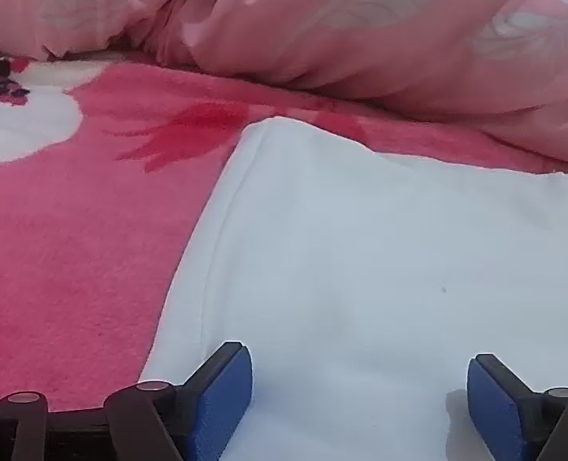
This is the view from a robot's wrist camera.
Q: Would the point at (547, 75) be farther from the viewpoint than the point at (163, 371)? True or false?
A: true
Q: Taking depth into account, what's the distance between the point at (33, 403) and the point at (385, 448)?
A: 8.1 cm
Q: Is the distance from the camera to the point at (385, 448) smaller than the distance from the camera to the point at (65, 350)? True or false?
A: true
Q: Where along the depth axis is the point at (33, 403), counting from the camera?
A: 9.3 cm
